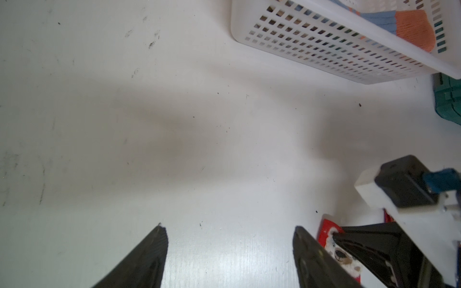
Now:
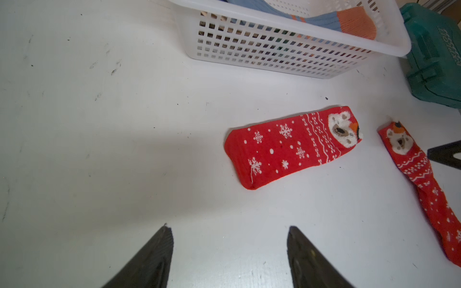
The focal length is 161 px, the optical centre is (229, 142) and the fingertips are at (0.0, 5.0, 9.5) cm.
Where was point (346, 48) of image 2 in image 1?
[400, 59]
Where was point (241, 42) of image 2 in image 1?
[297, 34]
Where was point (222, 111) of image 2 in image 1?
[261, 107]
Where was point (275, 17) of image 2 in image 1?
[342, 11]
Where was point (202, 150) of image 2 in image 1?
[236, 147]
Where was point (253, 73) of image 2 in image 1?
[295, 67]
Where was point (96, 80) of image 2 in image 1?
[132, 52]
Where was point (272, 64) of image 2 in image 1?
[319, 61]
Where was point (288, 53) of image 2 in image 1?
[337, 52]
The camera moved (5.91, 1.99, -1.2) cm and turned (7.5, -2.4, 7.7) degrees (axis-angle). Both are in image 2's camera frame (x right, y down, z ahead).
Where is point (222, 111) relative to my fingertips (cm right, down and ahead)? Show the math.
Same point in image 1: (261, 107)
Lens distortion: small
With the camera's turn undone = (261, 107) rotated by (-7.5, 2.4, -7.7) degrees = (264, 124)
Shift in x = 264 - 222 = 42 px
Pixels from centre = 264 - 229 = 35 px
Depth = (focal length * move right - pixels from centre * move ahead) / shift = (161 * 5.91 - 35 * (-1.2)) / 42 = (951.51 - (-42)) / 42 = 993.51 / 42 = 23.7 cm
Right of the camera ≈ -1.0 cm
Down from the camera ≈ -4.2 cm
From the fingertips = (right, down, depth) - fingertips = (-1.0, -4.2, 23.7) - (0.0, 5.0, 9.5) = (-1.0, -9.2, 14.2) cm
Would closing now pinch that exact spot? no
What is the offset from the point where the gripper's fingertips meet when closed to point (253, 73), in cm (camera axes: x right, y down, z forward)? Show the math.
Same point in image 1: (295, 67)
Lens distortion: small
With the camera's turn undone = (295, 67) rotated by (-7.5, 2.4, -7.7) degrees = (290, 82)
Shift in x = 290 - 253 = 37 px
Pixels from centre = 290 - 229 = 61 px
Depth = (focal length * move right - pixels from centre * move ahead) / shift = (161 * 5.91 - 61 * (-1.2)) / 37 = (951.51 - (-73.2)) / 37 = 1024.71 / 37 = 27.7 cm
Right of the camera ≈ 4.1 cm
Down from the camera ≈ -11.2 cm
From the fingertips = (right, down, depth) - fingertips = (4.1, -11.2, 27.7) - (0.0, 5.0, 9.5) = (4.1, -16.2, 18.2) cm
Would closing now pinch that exact spot? no
